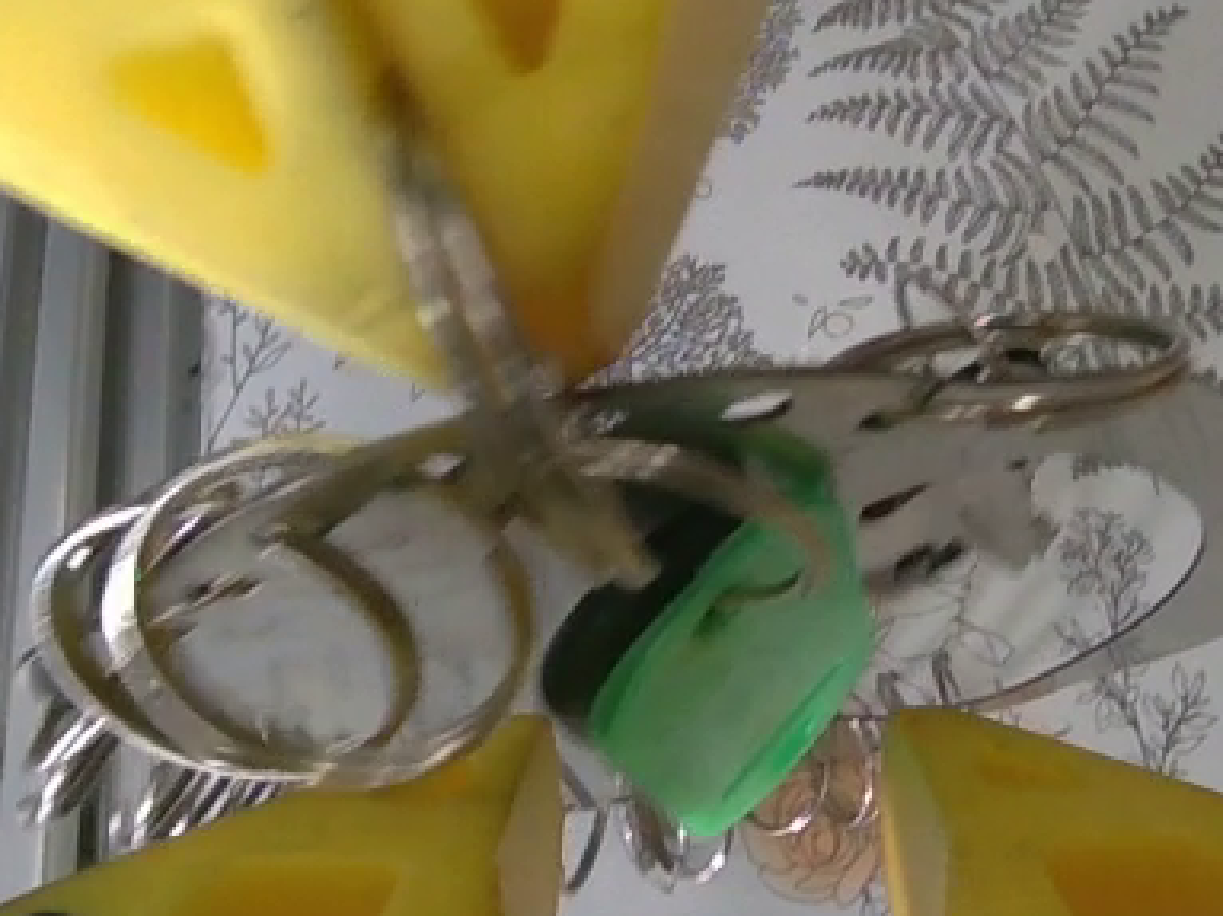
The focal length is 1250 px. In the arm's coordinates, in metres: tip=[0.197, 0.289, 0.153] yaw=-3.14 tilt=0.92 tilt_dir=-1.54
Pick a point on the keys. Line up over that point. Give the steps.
Keys: pixel (713, 652)
Going straight down, the gripper lands at: (722, 777)
Error right in the image: about 0.000 m
Error up in the image: about 0.008 m
Image right, in the arm's axes = (cos(yaw), sin(yaw)) = (cos(-3.14), sin(-3.14)) = (-1.000, -0.002)
Image up, in the arm's axes = (-sin(yaw), cos(yaw)) = (0.002, -1.000)
Move = error right * image right + error up * image up = 0.000 * (-1.000, -0.002) + 0.008 * (0.002, -1.000) = (0.000, -0.008) m
New position = tip + move = (0.197, 0.289) + (0.000, -0.008) = (0.197, 0.281) m
Distance to move = sqrt(0.000^2 + (-0.008)^2) = 0.008 m
Lined up already (within 0.02 m)? 0.008 < 0.02, so yes
